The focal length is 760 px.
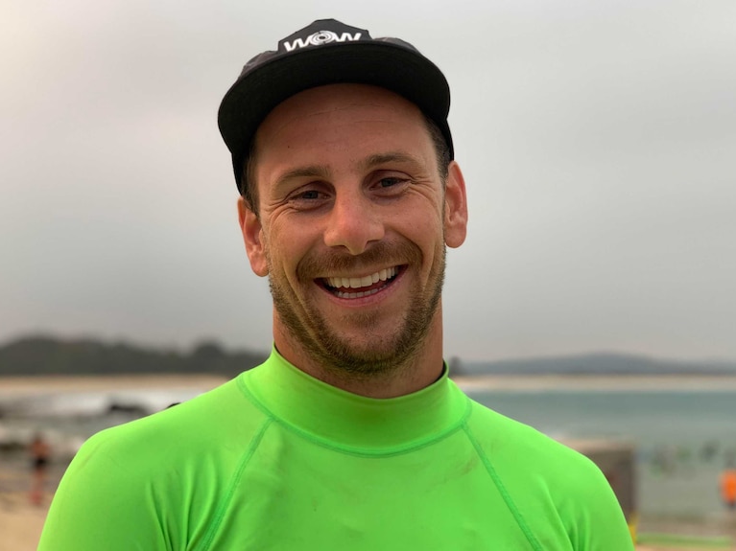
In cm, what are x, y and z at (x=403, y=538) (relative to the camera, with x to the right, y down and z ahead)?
(8, 61, 177)

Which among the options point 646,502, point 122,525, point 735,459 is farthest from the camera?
point 735,459

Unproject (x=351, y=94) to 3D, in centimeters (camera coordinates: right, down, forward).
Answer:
(-4, -45, 190)

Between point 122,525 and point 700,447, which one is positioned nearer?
point 122,525

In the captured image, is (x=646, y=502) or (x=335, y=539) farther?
(x=646, y=502)

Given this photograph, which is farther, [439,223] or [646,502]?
[646,502]

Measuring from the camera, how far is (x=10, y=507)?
17.7 m

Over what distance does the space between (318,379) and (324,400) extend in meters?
0.05

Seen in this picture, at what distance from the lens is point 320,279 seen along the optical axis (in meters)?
1.83

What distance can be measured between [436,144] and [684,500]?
28.4m

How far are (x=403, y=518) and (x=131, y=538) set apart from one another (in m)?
0.62

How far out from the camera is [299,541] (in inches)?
67.0

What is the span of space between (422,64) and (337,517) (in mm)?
1118

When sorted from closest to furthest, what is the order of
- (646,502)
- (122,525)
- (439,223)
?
(122,525) < (439,223) < (646,502)

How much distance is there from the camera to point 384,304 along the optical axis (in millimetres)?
1814

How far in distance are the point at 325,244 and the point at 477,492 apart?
75 cm

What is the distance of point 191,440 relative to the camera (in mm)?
1792

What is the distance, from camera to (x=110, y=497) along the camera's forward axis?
160 cm

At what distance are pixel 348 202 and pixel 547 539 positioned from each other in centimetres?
96

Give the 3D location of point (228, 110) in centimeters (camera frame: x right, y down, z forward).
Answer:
(-36, -43, 196)

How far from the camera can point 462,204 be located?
2.21m

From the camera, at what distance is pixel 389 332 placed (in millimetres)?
1841

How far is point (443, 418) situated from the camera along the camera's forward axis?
81.9 inches
